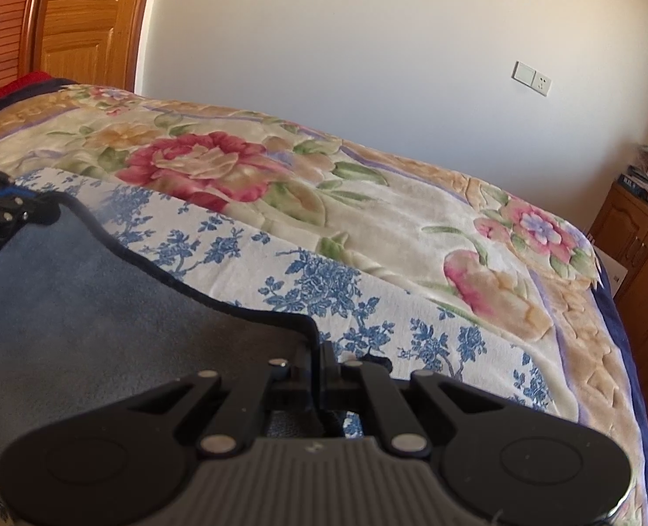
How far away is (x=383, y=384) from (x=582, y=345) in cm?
40.6

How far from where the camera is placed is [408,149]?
51.19 inches

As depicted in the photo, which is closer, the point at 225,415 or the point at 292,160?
the point at 225,415

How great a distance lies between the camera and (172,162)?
44.0 cm

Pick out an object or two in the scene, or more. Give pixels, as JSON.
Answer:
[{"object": "wooden door", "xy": [81, 29]}]

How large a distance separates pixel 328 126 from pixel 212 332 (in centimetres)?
133.4

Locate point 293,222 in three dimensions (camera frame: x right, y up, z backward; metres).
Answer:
(-0.036, 0.049, -0.386)

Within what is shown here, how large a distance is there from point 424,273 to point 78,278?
1.084 ft

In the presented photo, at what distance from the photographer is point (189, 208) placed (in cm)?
29.7

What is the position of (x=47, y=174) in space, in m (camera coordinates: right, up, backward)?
(-0.371, 0.124, -0.307)

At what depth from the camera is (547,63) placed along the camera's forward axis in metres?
0.902

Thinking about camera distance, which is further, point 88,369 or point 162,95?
point 162,95

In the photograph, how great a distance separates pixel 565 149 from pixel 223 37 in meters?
1.634

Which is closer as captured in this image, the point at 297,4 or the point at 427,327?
the point at 427,327

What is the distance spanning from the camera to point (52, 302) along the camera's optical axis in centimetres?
16.1

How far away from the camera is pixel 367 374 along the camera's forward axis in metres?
0.089

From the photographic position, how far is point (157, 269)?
22.3 centimetres

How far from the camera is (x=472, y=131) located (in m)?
1.174
